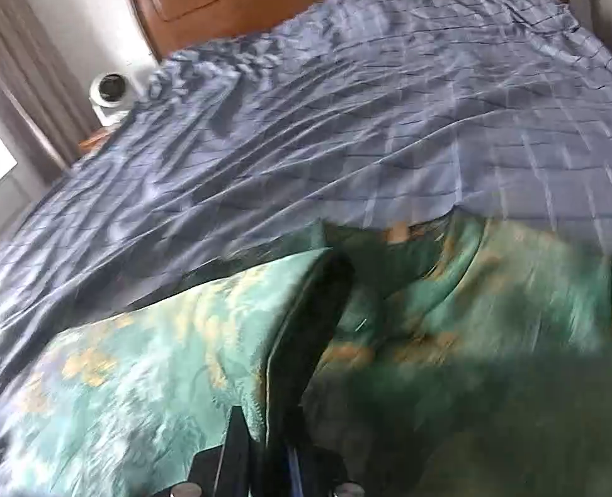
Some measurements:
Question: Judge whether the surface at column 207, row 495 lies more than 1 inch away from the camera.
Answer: yes

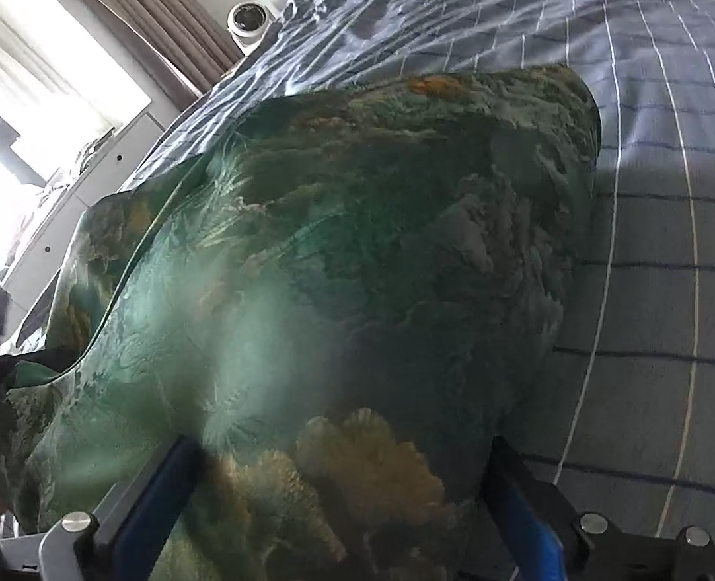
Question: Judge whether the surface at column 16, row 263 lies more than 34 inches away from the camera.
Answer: yes

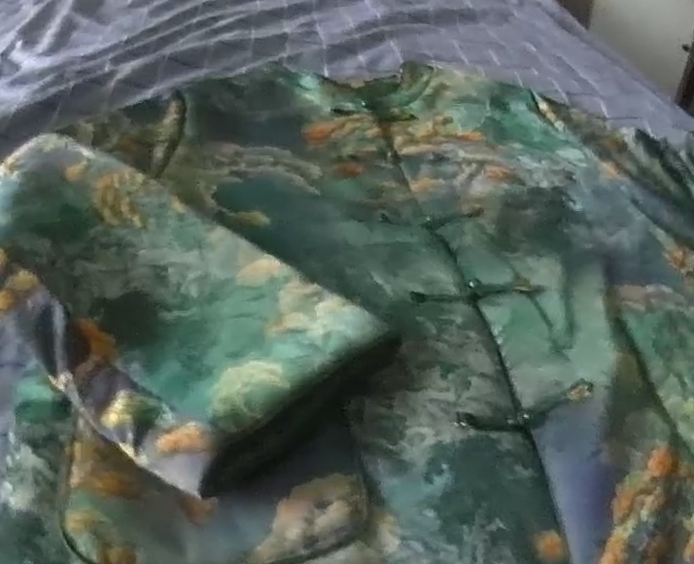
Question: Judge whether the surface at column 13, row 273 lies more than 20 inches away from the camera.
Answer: no

